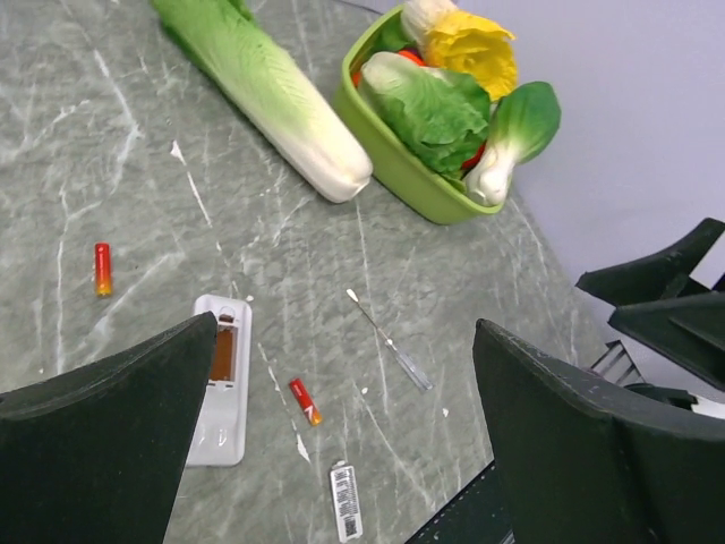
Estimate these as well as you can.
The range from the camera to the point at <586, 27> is 27.9in.
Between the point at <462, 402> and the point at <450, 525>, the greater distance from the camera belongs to the point at <462, 402>.
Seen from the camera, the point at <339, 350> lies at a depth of 17.2in.
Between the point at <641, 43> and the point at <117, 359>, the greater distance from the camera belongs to the point at <641, 43>.
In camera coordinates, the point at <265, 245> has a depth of 17.4in.
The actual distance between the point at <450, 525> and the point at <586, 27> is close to 29.7in.
